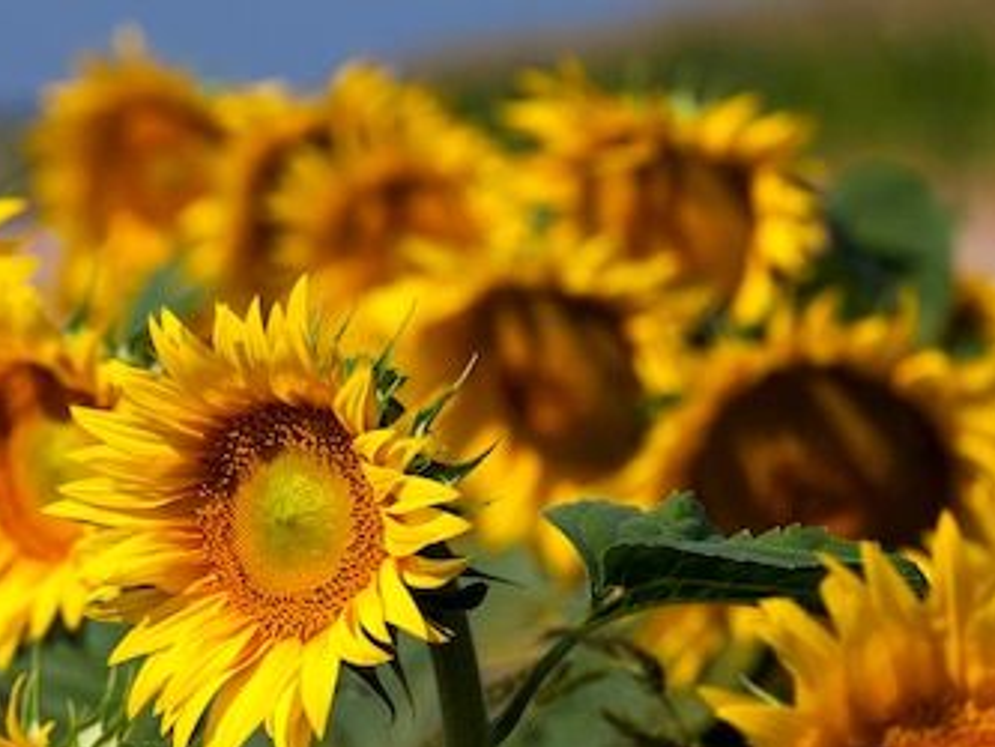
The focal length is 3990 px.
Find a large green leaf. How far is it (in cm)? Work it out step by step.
Location: (697, 557)
Opposite edges: (548, 518), (924, 581)
Size in the image = √((924 − 548)² + (581 − 518)²) = 381 px
Actual size ≈ 13.4 cm
Distance from the camera = focal length × actual size ÷ size in the image = 3990 × 13.4 ÷ 381 = 140.3 cm
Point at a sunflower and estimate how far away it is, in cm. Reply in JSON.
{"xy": [258, 527], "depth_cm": 150.0}
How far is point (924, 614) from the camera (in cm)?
129.4
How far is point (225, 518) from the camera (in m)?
1.517
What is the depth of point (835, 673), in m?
1.282
